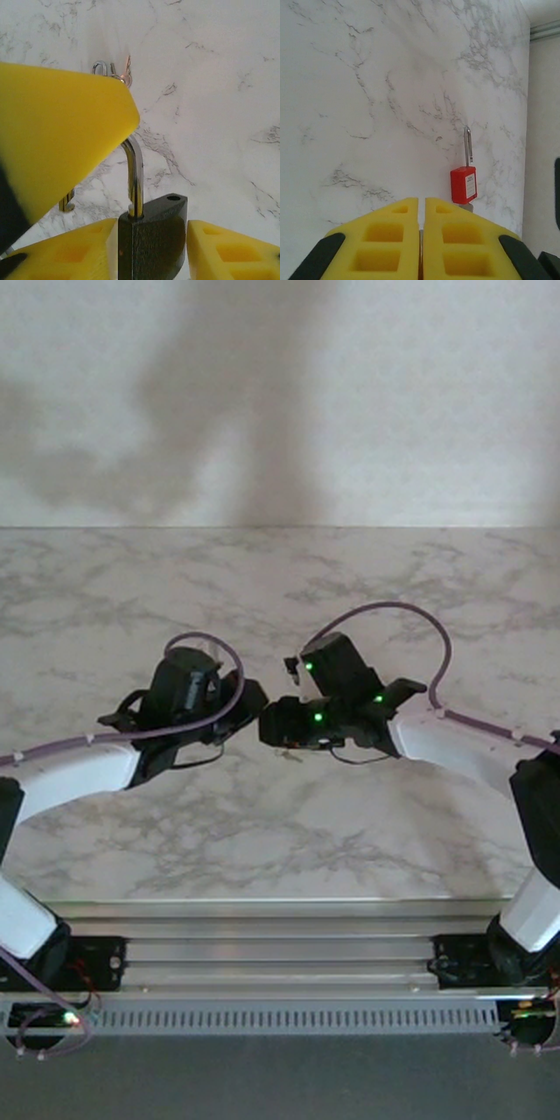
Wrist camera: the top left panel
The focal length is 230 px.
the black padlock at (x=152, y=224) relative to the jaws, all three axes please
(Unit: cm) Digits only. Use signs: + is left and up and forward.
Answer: 0.0, 1.1, -0.8
